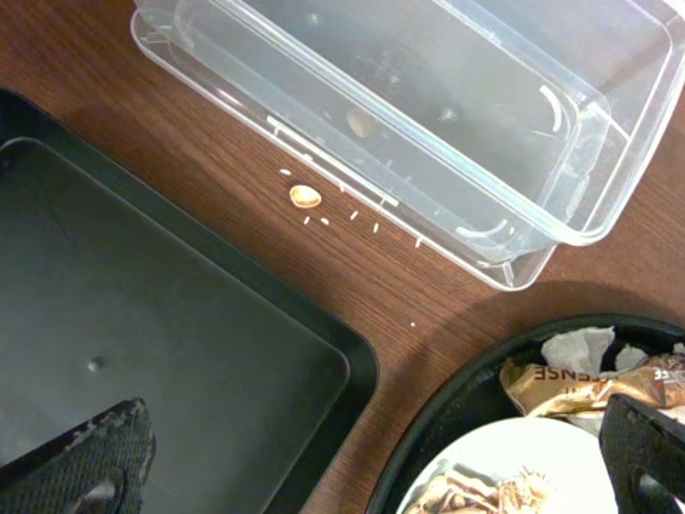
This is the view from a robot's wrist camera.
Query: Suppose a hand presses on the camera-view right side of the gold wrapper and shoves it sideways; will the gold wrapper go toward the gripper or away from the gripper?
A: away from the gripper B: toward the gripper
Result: B
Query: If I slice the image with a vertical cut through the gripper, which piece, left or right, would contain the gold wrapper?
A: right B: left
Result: A
